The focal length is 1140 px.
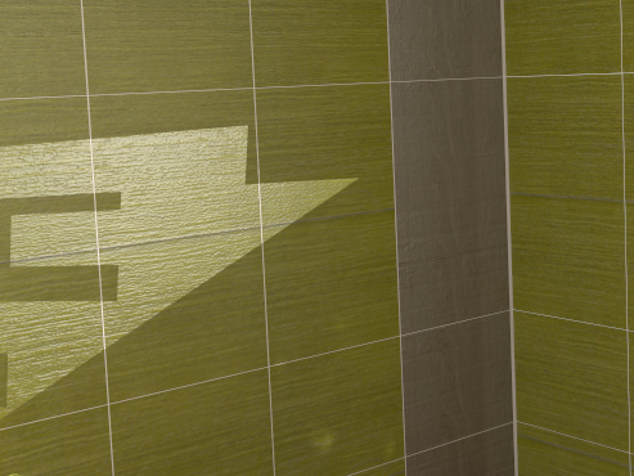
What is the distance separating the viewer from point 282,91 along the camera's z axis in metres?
3.43

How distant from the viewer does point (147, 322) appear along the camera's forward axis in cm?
324

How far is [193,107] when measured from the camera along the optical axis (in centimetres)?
326

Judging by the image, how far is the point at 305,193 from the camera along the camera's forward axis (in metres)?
3.52

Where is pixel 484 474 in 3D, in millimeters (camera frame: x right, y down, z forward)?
(599, 843, 4082)

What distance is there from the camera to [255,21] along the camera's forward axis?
335cm

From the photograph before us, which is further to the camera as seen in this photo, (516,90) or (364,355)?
(516,90)

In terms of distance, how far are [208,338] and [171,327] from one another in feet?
0.42

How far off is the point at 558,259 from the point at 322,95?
1.03 metres

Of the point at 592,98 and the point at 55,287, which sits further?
the point at 592,98

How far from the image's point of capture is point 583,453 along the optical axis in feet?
12.8

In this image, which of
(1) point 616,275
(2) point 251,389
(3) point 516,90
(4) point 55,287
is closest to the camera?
(4) point 55,287

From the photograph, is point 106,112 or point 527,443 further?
point 527,443

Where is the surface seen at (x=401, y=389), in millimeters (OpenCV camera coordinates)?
(284, 503, 3814)

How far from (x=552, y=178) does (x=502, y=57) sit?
472mm

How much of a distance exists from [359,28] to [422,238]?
736mm

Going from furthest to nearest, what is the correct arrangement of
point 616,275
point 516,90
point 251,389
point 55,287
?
1. point 516,90
2. point 616,275
3. point 251,389
4. point 55,287

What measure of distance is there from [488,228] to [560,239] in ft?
0.87

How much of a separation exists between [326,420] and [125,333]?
0.77 m

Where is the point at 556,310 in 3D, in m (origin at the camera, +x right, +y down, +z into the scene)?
(0.83, 0.25, 3.92)

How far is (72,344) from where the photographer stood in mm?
3110

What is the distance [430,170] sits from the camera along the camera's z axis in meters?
3.81

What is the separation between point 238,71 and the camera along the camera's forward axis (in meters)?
3.34
